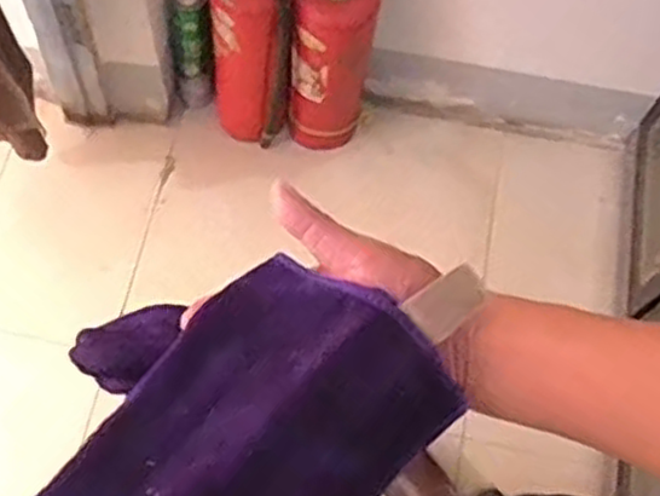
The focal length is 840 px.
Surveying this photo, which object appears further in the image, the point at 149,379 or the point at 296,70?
the point at 296,70

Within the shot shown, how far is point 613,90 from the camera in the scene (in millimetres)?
1527

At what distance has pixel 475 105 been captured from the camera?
5.269 feet

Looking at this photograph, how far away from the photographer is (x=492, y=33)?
1.494m

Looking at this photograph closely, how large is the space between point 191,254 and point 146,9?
1.329ft

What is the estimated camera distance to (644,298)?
127.3 cm

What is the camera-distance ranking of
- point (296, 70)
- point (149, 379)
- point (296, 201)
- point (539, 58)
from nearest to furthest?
point (149, 379) → point (296, 201) → point (296, 70) → point (539, 58)

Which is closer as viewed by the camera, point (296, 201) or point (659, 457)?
point (659, 457)

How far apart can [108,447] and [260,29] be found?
3.356 feet

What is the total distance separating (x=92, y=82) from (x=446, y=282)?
1.123 m

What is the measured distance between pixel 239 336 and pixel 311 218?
0.080m

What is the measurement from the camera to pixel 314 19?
1282 mm

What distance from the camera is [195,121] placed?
5.041ft

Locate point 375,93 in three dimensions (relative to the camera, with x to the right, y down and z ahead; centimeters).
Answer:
(8.1, -28.7, 158.2)

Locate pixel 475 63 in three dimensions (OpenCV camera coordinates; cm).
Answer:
(25.5, -32.9, 153.9)

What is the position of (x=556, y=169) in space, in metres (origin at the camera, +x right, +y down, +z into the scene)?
(0.410, -0.143, 1.604)

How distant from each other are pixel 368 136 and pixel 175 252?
17.42 inches

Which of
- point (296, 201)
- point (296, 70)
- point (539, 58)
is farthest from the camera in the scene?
point (539, 58)

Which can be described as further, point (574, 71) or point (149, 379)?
point (574, 71)

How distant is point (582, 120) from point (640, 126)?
0.320 feet

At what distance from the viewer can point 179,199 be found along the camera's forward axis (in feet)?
4.493

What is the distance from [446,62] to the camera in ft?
5.045

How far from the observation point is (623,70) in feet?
4.908
